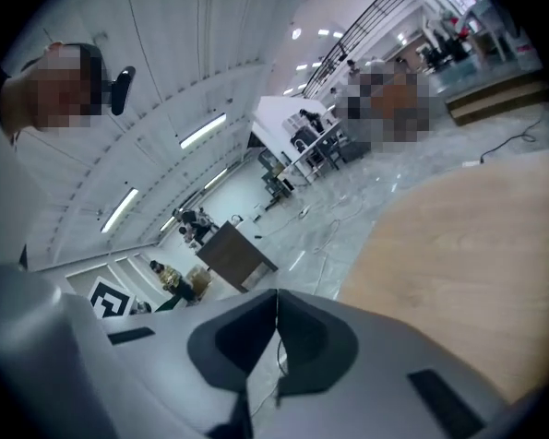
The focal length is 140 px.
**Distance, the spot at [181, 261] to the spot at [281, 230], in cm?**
465.9 cm.

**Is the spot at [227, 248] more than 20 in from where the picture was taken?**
Yes.

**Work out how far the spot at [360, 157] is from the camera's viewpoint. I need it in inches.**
88.3 in.

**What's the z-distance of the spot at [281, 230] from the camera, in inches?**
94.6 in.

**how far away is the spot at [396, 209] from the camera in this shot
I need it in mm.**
260 mm.

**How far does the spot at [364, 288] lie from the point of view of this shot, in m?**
0.201 m.

